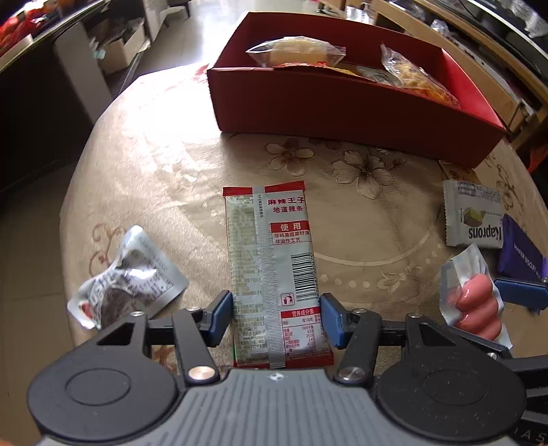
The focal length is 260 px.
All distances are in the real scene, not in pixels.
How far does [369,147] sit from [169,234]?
0.621ft

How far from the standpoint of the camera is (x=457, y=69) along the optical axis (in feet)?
0.674

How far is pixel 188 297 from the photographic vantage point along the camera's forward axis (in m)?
0.161

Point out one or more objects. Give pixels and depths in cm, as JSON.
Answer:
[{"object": "long silver-and-red spicy snack packet", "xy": [272, 271], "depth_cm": 14.7}, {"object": "crumpled silver packet", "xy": [127, 278], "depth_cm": 15.1}]

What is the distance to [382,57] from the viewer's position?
0.220 meters

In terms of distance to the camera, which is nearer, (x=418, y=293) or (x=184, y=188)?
(x=418, y=293)

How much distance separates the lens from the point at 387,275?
17.2cm

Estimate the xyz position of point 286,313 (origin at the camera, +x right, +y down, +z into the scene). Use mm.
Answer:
(6, 42, 140)

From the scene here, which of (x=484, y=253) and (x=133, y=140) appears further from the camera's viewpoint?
(x=133, y=140)

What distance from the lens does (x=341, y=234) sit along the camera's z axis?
18.2cm

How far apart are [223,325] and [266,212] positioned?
7.2cm

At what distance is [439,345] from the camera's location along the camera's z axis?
0.072 metres

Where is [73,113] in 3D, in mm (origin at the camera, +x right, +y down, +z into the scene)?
(-350, -214, 294)

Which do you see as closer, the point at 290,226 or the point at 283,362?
the point at 283,362

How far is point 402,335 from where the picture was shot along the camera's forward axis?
89mm

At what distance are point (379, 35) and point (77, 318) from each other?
437 millimetres

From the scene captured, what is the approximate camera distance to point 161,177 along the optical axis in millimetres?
197

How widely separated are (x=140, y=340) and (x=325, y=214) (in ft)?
0.498
